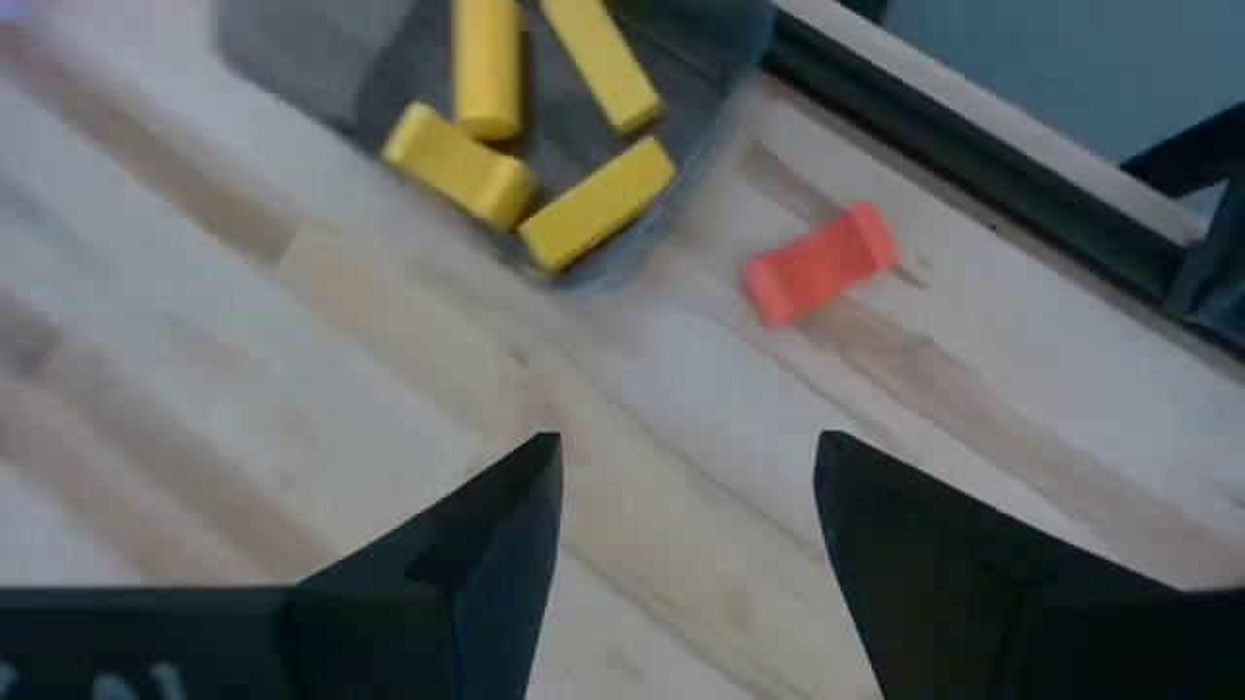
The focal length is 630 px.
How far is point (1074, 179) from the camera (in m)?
0.27
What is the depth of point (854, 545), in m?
0.09
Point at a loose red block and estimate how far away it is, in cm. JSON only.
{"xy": [818, 263], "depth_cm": 27.4}
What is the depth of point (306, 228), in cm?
33.2
